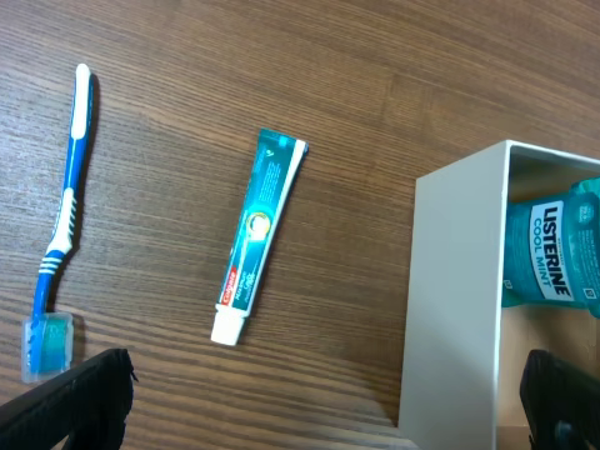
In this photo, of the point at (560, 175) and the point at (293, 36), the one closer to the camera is the point at (560, 175).
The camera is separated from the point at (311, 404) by 27.1 centimeters.
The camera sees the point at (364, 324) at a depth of 28.5 centimeters.
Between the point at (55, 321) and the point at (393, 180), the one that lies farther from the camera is the point at (393, 180).
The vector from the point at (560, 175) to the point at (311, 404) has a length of 22.0 centimeters.
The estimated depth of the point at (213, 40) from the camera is 28.7 centimeters.
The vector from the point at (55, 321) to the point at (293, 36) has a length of 24.3 centimeters.
